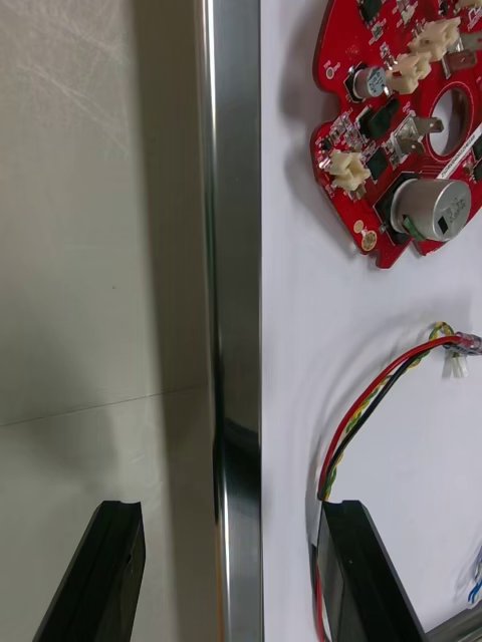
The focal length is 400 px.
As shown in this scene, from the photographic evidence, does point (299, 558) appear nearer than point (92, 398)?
No

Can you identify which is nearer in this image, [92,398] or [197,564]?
[92,398]

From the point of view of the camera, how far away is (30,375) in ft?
0.323

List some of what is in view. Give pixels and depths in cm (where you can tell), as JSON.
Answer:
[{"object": "counter", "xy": [291, 286], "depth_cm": 12.4}, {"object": "circuit board", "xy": [403, 129], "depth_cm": 12.1}, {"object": "metal tray", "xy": [234, 250]}, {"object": "white liner", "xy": [290, 330], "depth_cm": 12.9}]

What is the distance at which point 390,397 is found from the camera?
0.160 metres

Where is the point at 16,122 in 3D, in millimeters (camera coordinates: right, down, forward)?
(-46, -42, 84)

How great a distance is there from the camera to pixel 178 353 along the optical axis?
0.114 meters

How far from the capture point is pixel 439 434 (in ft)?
0.596

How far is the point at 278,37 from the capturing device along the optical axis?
4.00 inches

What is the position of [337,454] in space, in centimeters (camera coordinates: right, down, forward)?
(4.0, 5.1, 15.1)

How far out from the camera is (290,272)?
123 millimetres

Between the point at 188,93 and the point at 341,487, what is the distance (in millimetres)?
151

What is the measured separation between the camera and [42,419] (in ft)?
0.338

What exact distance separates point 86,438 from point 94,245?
0.053 meters

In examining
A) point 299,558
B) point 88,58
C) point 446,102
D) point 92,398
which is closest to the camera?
point 88,58

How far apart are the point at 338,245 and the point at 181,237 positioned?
53 mm

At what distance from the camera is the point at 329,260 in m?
0.128

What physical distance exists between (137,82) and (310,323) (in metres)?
0.085
